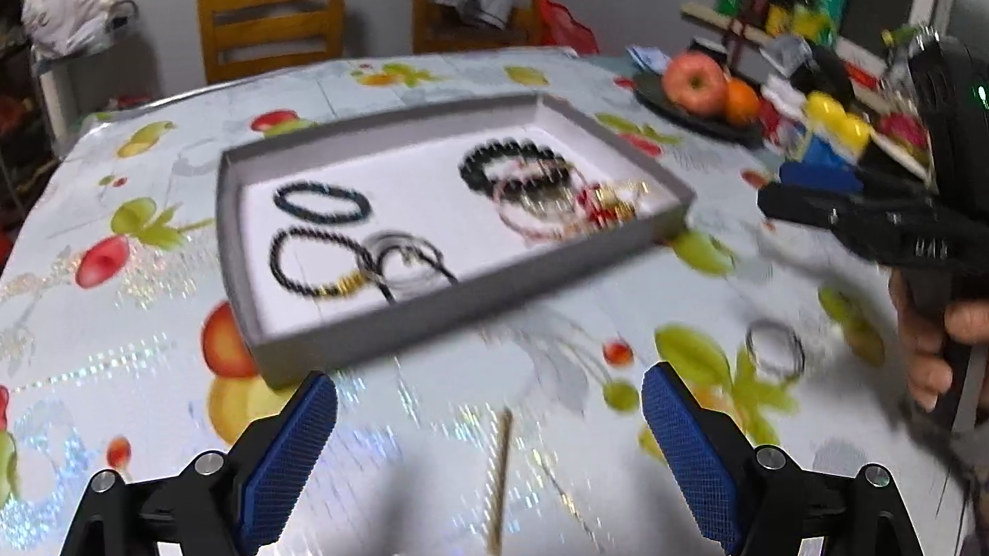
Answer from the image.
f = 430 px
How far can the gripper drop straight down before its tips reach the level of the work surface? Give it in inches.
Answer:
2.2
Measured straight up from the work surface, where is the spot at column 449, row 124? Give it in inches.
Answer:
0.7
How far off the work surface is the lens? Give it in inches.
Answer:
6.7
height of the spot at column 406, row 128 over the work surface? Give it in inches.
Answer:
0.8
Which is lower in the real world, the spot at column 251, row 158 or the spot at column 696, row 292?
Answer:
spot at column 696, row 292
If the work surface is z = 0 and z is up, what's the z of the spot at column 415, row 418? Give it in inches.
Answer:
0.0
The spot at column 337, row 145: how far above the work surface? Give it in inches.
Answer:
0.6
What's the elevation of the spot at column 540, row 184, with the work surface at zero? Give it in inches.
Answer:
0.6
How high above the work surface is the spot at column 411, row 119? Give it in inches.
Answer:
1.0
